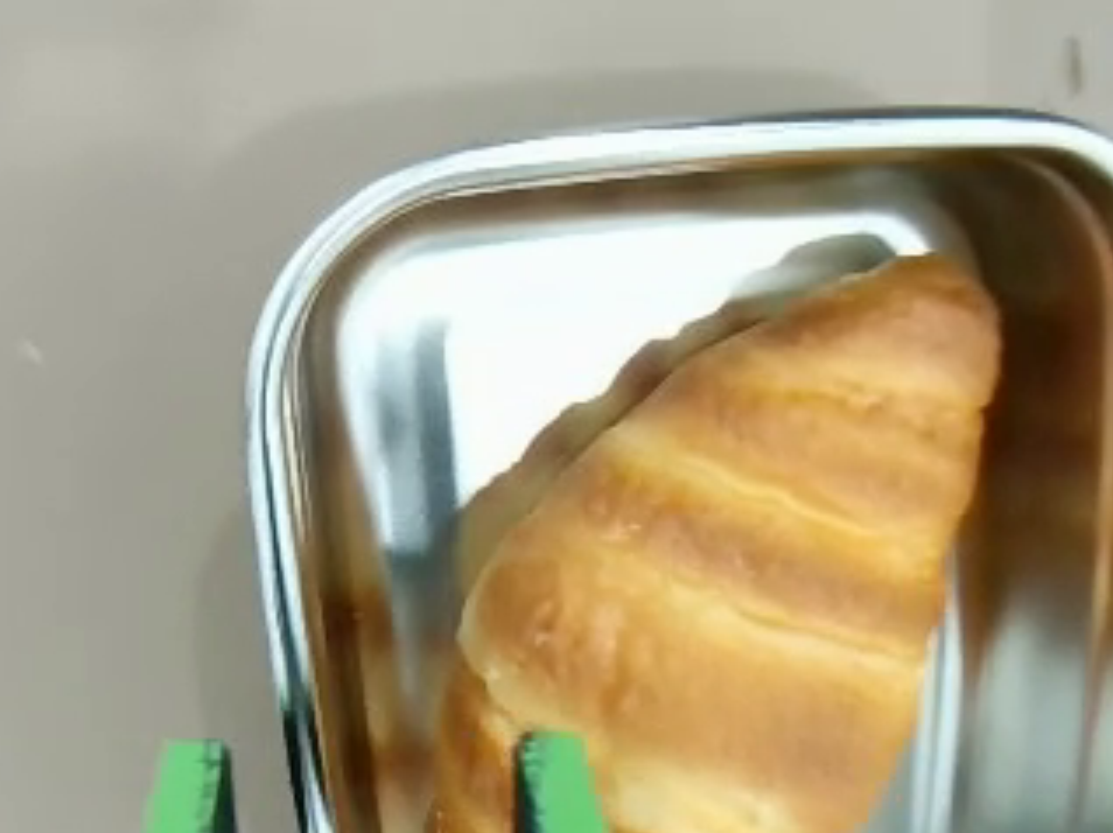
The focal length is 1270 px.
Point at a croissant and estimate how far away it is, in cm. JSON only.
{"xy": [729, 582], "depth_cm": 16.7}
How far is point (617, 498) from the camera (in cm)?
17.5
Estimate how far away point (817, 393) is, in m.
0.171
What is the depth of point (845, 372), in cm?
17.1
